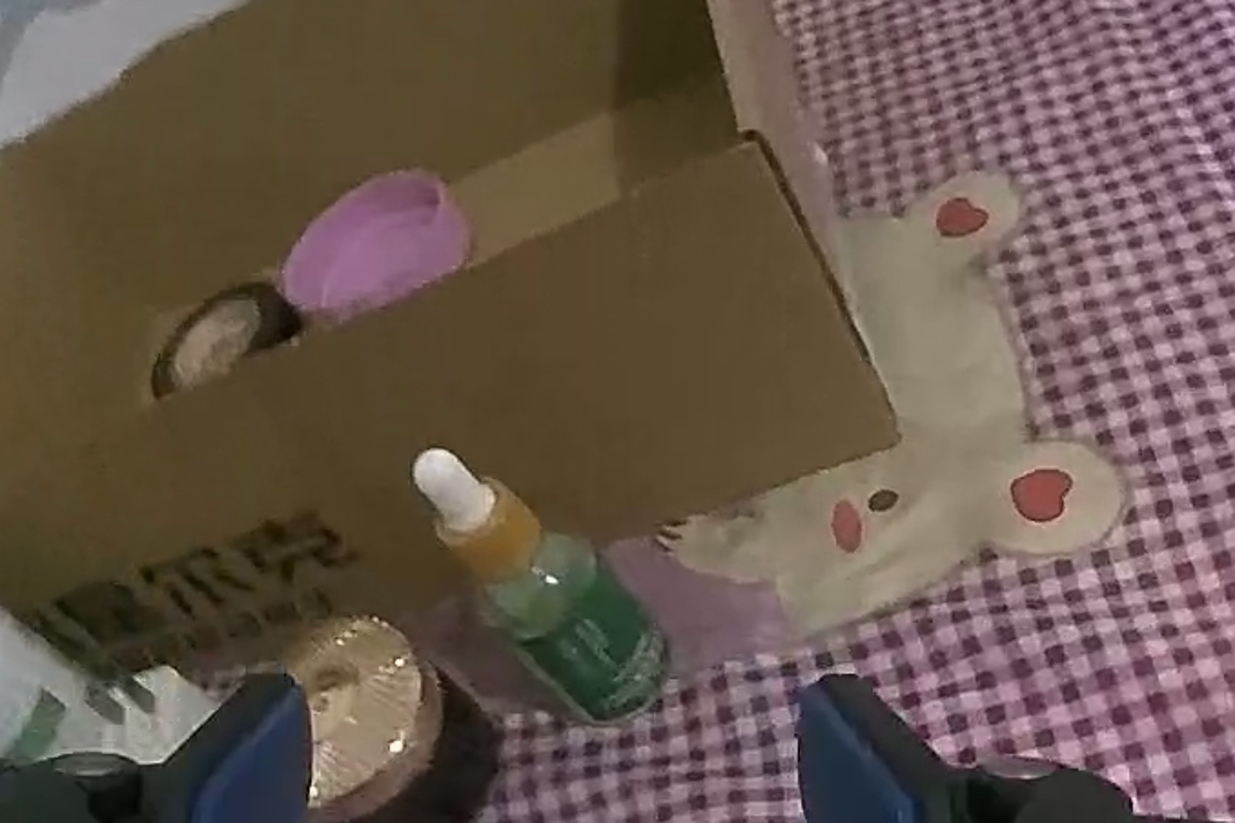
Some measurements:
**Which way should someone move the purple lid so it appears centred left-to-right in the photo, with the camera unchanged? Return JSON.**
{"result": "right"}

**with the green dropper bottle as reference, is the purple lid up or down in the image
Return JSON.**
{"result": "up"}

**Hey, can you tell me if the green dropper bottle is wider than 2 inches? Return JSON.**
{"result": false}

**left or right: which way does the gold-lidded round tin @ (365, 714) go to reach the green dropper bottle? Return JSON.**
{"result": "right"}

**Camera-relative depth: does the purple lid move closer or farther to get to the gold-lidded round tin @ (365, 714)? Return JSON.**
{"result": "closer"}

**Take the purple lid as the reference point: in the frame, is the gold-lidded round tin @ (365, 714) up or down from it? Return JSON.**
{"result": "down"}

**Which way along the image's horizontal axis does the open cardboard box @ (569, 416) need to go to meet the purple lid? Reply with left or right. Return JSON.**
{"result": "left"}

